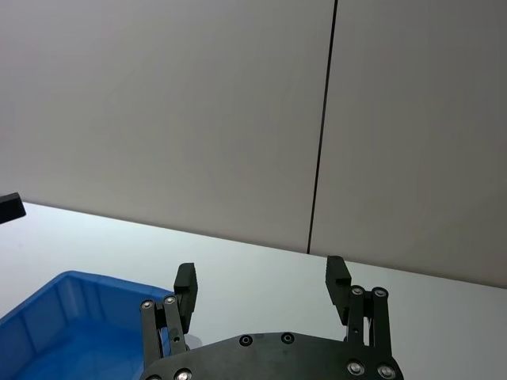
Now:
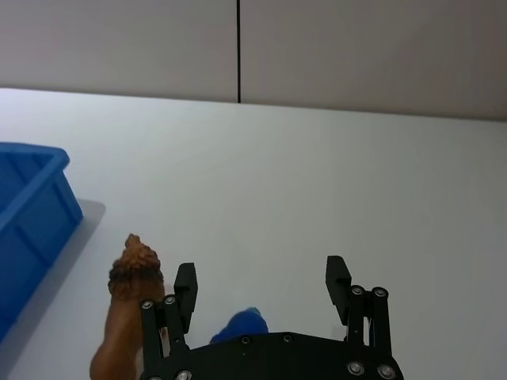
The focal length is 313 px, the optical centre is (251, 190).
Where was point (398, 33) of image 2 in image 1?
[448, 216]
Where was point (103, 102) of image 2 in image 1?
[199, 241]
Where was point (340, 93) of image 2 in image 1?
[397, 256]
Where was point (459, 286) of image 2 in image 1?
out of view
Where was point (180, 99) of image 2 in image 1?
[259, 244]
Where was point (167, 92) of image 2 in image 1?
[250, 238]
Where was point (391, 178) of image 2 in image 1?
[449, 350]
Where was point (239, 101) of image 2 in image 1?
[308, 252]
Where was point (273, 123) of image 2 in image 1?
hidden
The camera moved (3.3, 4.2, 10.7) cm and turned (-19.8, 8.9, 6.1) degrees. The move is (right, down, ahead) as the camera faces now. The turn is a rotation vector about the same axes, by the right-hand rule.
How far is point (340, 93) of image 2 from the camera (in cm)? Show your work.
In image 1: (397, 256)
Lens distortion: small
With the camera's turn undone = (397, 256) rotated by (19.8, -8.9, -6.1) degrees = (341, 134)
Shift in y = 134 - 93 = 41 px
Pixels from centre = 134 - 190 = -56 px
Depth = (focal length × move down - pixels from centre × move ahead) / shift = (313 × 4.2 - (-56) × 10.7) / 41 = (1314.6 - (-599.2)) / 41 = 1913.8 / 41 = 46.7 cm
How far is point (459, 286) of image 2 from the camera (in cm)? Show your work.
In image 1: out of view, so can't triangulate
Depth by eye ≈ 25.9 cm
